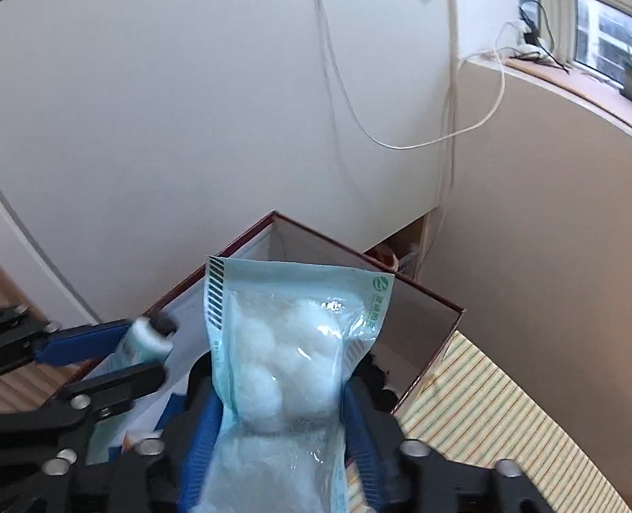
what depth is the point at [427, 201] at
Roughly 0.603 meters

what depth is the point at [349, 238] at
Roughly 0.519 meters

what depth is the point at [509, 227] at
Roughly 0.506 meters

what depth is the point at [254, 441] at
Roughly 0.103 meters

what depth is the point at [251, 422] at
Roughly 0.104 meters

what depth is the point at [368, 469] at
Roughly 0.071 meters

